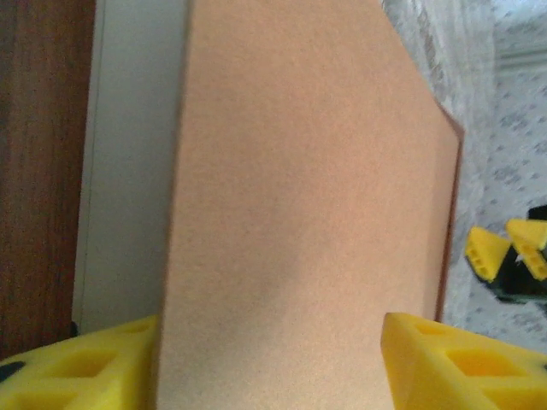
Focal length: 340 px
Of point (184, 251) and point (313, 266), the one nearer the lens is point (184, 251).
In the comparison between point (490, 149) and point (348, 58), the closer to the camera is point (348, 58).
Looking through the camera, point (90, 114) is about 9.3 cm away.
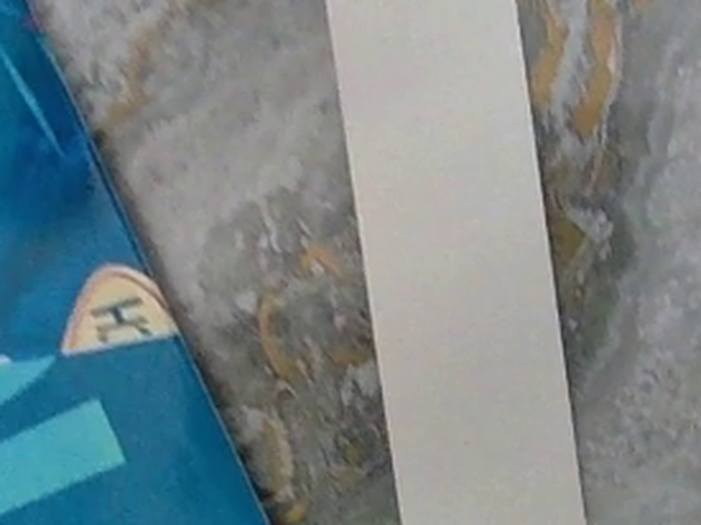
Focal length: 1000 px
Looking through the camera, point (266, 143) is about 14.1 cm away.
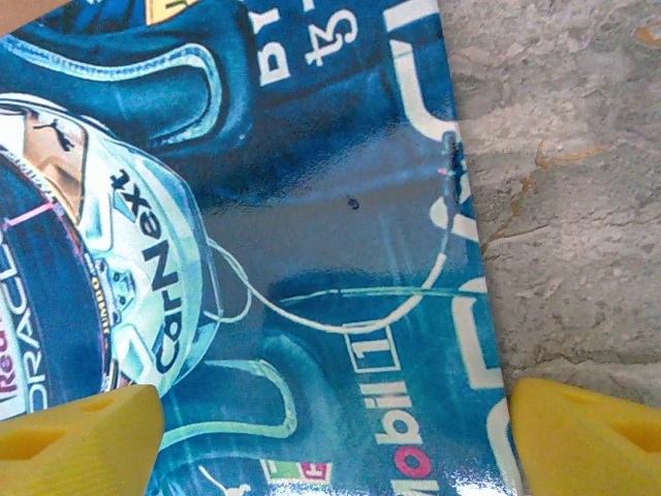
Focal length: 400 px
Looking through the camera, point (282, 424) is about 11.4 cm away.
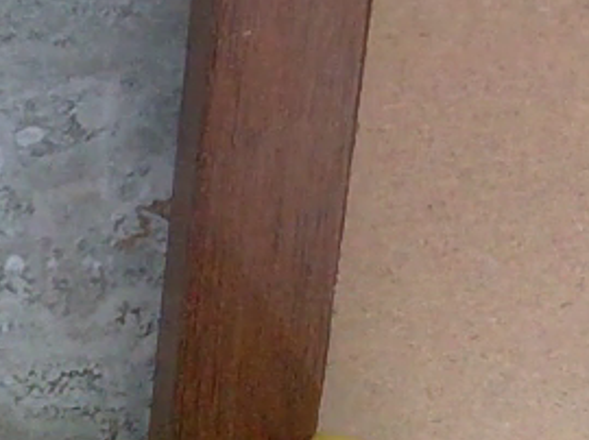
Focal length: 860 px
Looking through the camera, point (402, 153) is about 10.1 cm away.
